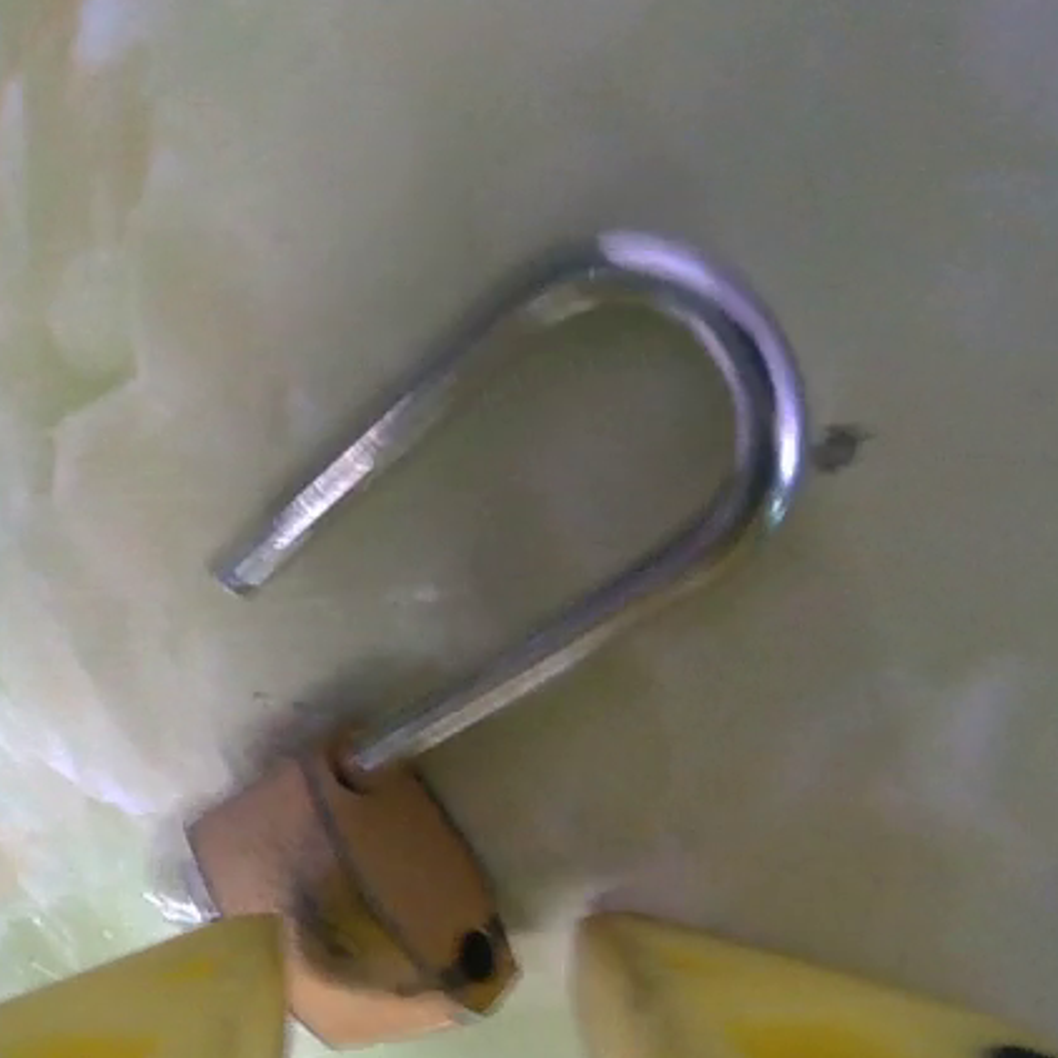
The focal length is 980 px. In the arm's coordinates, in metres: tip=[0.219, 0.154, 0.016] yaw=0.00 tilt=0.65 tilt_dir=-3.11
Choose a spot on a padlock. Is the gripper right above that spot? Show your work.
Padlock: pixel (362, 886)
Going straight down, the gripper lands at: (449, 955)
Error right in the picture ≈ -0.007 m
Error up in the picture ≈ 0.007 m
Picture right, in the arm's axes = (cos(yaw), sin(yaw)) = (cos(0.00), sin(0.00)) = (1.000, 0.000)
Picture up, in the arm's axes = (-sin(yaw), cos(yaw)) = (0.000, 1.000)
Move = error right × picture right + error up × picture up = -0.007 × (1.000, 0.000) + 0.007 × (0.000, 1.000) = (-0.007, 0.007) m
Goal = tip + move = (0.219, 0.154) + (-0.007, 0.007) = (0.212, 0.161) m
Distance to move = √((-0.007)² + 0.007²) = 0.010 m
Lined up (within 0.02 m)? 0.010 < 0.02, so yes
